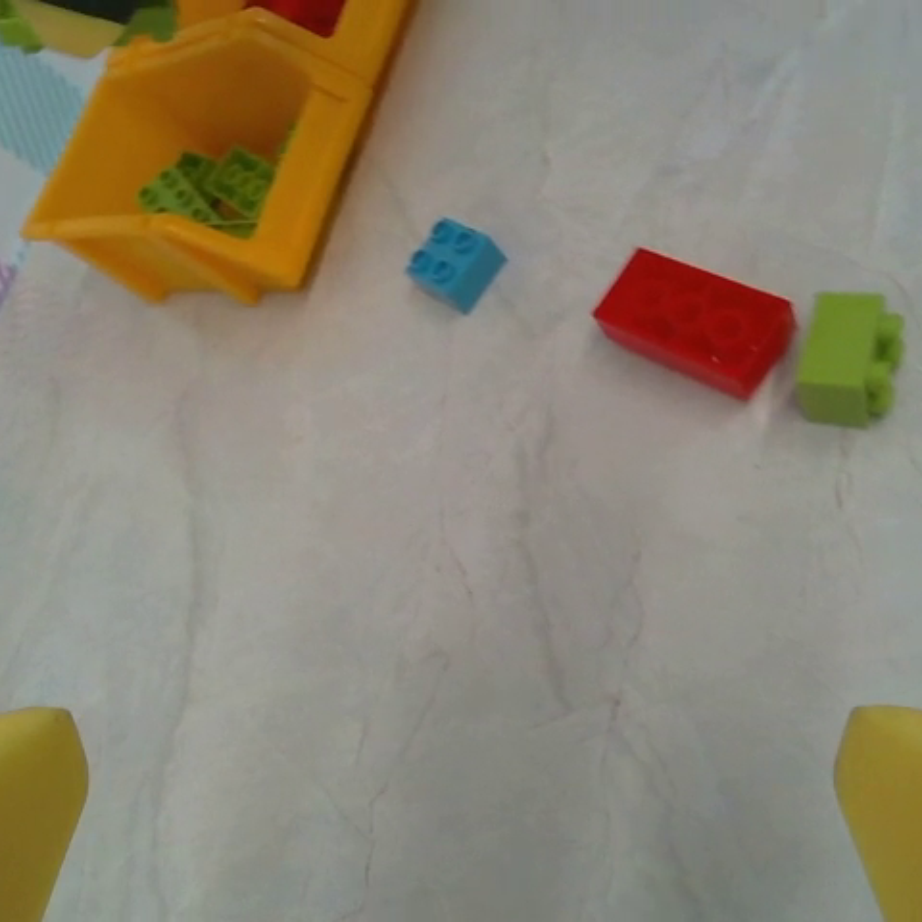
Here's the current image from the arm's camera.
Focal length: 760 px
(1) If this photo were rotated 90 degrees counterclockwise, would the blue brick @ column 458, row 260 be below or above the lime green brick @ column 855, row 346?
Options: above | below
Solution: below
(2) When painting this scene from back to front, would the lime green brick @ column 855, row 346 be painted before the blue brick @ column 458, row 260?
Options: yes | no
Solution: no
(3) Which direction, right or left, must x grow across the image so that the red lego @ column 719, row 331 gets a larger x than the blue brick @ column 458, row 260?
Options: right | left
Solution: right
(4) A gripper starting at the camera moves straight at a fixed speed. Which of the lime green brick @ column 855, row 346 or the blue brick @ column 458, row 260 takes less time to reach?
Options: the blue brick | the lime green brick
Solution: the lime green brick
